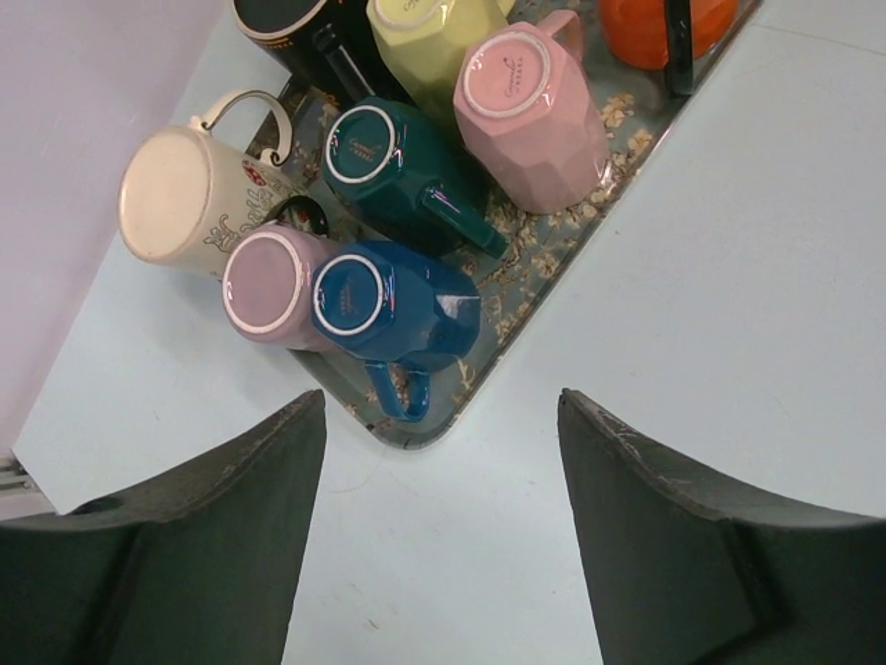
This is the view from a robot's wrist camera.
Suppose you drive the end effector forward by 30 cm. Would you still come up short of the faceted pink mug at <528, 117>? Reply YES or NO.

NO.

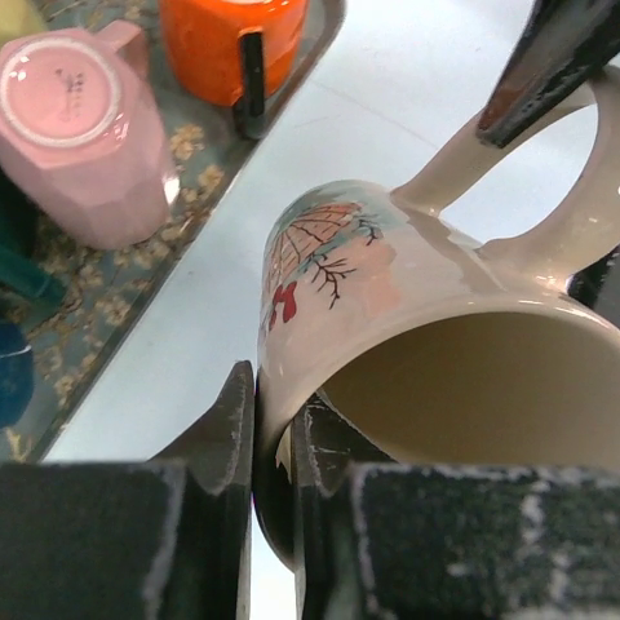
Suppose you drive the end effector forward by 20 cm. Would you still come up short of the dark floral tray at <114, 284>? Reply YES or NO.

NO.

